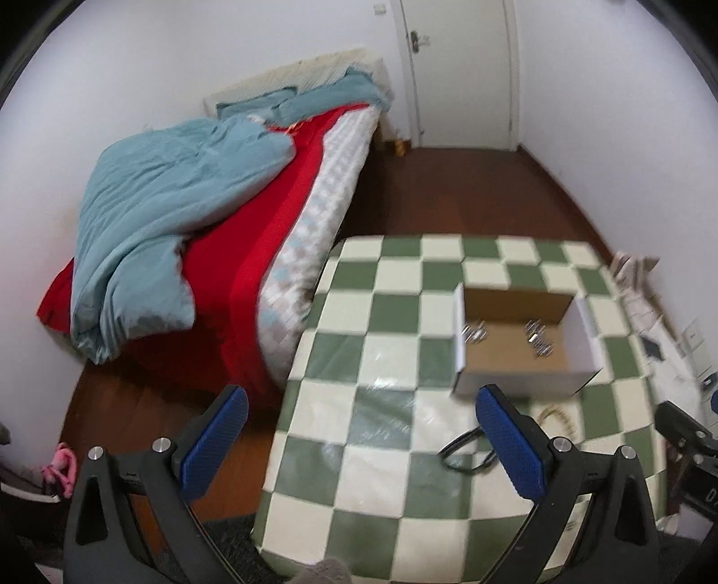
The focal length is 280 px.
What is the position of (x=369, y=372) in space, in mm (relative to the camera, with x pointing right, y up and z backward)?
(10, -86, -348)

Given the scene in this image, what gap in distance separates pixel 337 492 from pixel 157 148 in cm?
113.6

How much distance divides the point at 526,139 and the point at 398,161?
1.087 metres

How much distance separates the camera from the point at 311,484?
0.859ft

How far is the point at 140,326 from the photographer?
0.375 m

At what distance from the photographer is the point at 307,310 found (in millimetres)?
464

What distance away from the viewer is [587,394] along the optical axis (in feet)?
0.851

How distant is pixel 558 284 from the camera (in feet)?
1.251

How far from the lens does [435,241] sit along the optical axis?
0.494m

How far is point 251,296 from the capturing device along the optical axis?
42.3 cm

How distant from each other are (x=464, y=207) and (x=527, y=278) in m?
1.068

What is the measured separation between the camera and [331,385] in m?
0.342

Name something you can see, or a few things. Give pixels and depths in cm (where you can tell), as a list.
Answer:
- black band (467, 454)
- box (523, 346): 32.7 cm

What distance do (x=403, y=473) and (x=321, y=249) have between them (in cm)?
45.1

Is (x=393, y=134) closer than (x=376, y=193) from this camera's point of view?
No

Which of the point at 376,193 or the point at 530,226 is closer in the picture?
the point at 530,226

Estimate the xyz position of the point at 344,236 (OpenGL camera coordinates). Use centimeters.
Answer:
(-7.9, 32.9, -129.1)

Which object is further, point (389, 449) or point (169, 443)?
point (389, 449)
